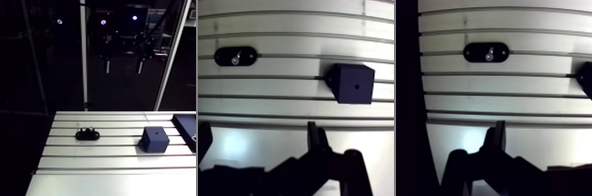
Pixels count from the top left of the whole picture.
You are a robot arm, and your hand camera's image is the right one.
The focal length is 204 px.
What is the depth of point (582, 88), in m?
0.47
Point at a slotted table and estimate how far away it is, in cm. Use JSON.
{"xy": [524, 100], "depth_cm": 48.7}
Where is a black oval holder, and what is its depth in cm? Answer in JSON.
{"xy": [485, 52], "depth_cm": 43.6}
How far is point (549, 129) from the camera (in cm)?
50.0
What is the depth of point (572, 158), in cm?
53.1
